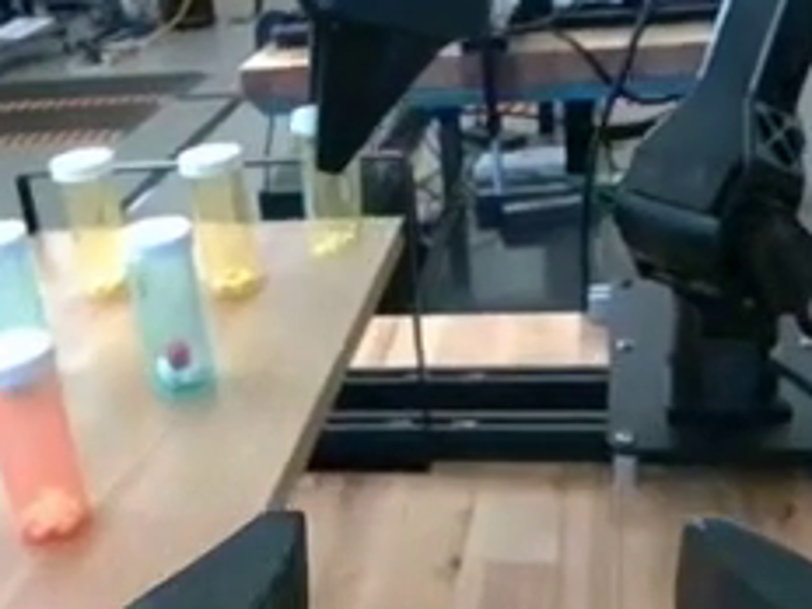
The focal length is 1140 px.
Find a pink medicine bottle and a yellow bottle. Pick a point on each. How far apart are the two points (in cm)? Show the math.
Pink medicine bottle: pixel (19, 365), depth ≈ 31.2 cm
Yellow bottle: pixel (211, 166), depth ≈ 48.1 cm
Gap in the image plane ≈ 8.9 cm
Depth gap = 48.1 − 31.2 = 16.9 cm
Total distance = √(gap in the image plane² + depth gap²) = √(8.9² + 16.9²) = 19.1 cm
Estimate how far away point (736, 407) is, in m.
0.587
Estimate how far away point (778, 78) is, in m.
0.528
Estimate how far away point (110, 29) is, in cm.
563.3
